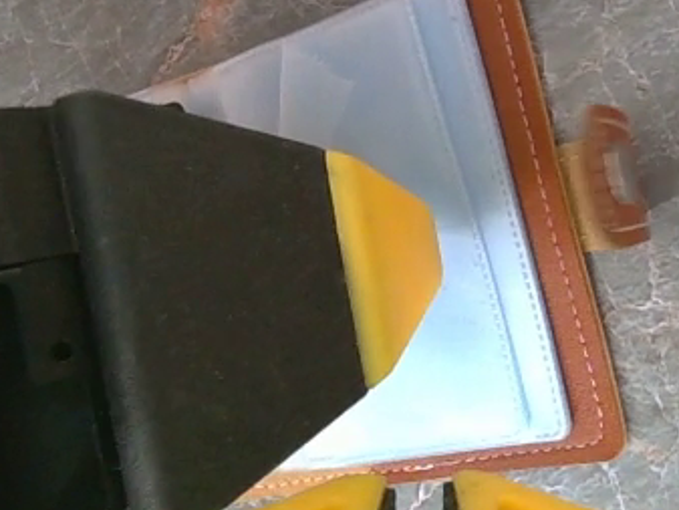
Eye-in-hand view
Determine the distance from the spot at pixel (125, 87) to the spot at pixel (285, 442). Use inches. 5.1 inches.
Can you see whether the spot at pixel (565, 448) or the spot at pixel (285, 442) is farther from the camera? The spot at pixel (565, 448).
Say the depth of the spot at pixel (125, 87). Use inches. 8.2 inches.
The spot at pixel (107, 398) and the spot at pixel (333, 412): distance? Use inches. 1.2 inches.
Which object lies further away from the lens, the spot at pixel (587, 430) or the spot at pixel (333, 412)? The spot at pixel (587, 430).
